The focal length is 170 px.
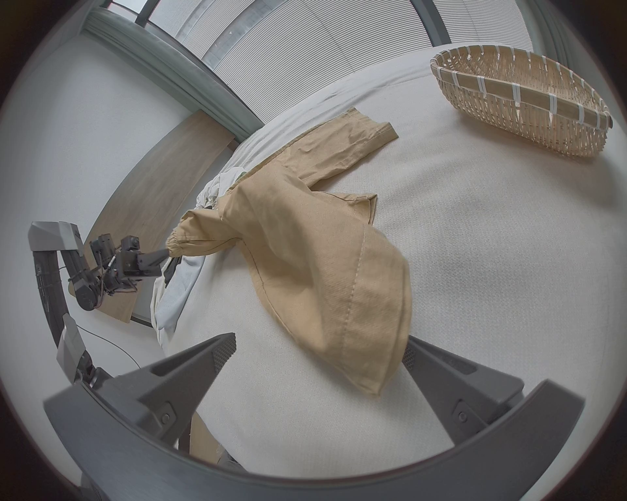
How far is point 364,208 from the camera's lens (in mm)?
170

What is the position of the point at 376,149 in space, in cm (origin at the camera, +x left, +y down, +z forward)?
(-8.7, -13.9, 20.4)

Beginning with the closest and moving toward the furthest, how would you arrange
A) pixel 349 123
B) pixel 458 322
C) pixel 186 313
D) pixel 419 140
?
1. pixel 458 322
2. pixel 419 140
3. pixel 349 123
4. pixel 186 313

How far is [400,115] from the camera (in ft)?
0.696

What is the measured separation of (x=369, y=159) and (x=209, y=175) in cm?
126.3

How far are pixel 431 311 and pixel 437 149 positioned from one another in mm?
170

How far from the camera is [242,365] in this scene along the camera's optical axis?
17.2 centimetres

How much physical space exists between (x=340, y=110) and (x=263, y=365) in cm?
54.8

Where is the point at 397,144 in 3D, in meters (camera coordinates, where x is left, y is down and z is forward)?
(-0.110, -0.139, 0.185)

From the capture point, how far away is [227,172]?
54.9 cm

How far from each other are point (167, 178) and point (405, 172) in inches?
47.98

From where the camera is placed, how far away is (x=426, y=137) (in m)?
0.161

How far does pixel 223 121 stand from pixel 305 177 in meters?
1.382

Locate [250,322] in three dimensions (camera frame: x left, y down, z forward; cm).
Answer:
(8.0, 9.2, 19.9)

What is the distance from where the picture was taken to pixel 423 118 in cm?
17.9

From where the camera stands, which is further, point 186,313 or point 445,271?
point 186,313

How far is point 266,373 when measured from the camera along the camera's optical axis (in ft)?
0.489

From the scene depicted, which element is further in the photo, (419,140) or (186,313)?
(186,313)

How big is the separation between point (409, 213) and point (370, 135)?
140 millimetres

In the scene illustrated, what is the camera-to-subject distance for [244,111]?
0.980 m

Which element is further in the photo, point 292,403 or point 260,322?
point 260,322

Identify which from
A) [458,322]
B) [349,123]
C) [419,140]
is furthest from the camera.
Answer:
[349,123]

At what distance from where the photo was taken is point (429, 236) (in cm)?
11.8
